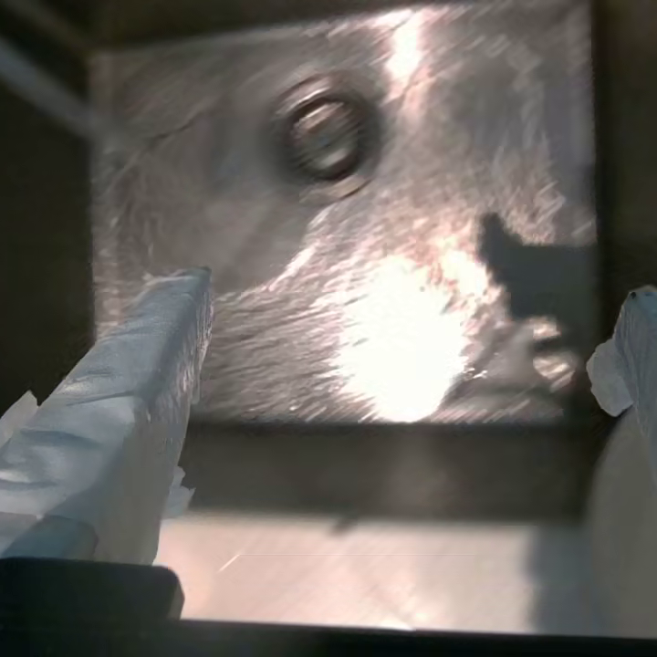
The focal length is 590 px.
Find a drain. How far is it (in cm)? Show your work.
Pixel: (327, 117)
Opposite edges: (327, 77), (327, 199)
Size in pixels = 199 - 77 = 122 px
Physical size ~ 11.7 cm
Depth = focal length * physical size / size in pixels = 590 * 11.7 / 122 = 56.6 cm
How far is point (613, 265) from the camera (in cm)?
46.5
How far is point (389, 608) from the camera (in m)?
0.333
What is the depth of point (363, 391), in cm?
54.5
